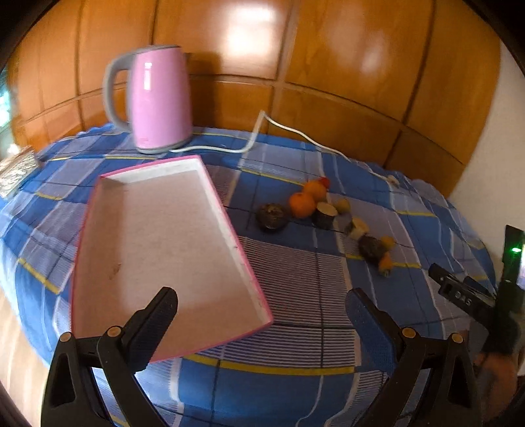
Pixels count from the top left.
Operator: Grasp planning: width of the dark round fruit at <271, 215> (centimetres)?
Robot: 4.4
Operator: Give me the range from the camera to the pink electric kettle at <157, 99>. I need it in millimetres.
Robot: 291
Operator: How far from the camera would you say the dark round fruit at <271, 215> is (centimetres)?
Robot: 25.2
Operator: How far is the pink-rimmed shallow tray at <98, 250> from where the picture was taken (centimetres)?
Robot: 18.3
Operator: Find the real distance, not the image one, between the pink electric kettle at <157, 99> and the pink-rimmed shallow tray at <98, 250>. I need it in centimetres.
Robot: 29.5
